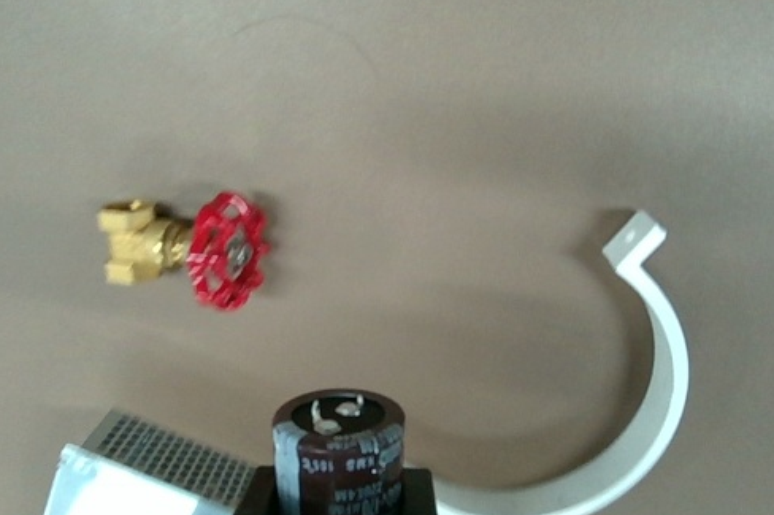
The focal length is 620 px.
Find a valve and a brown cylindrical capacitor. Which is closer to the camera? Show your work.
Valve: at (221, 249), depth ≈ 25.5 cm
Brown cylindrical capacitor: at (337, 439), depth ≈ 12.7 cm
Comparison: 12.7 < 25.5
Answer: brown cylindrical capacitor
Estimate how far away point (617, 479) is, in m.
0.31
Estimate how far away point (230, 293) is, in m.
0.27
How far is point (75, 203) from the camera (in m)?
0.29
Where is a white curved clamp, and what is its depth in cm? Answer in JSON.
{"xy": [562, 499], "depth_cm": 31.8}
